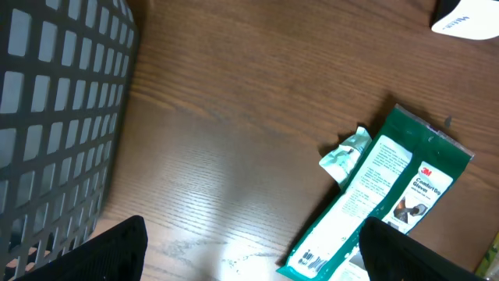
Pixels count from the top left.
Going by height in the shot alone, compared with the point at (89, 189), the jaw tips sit lower.
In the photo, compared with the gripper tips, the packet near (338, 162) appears higher.
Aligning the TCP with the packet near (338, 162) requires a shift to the right.
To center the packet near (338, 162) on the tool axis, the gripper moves 5 in right and 4 in down.
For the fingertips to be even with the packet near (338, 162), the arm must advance 9 in.
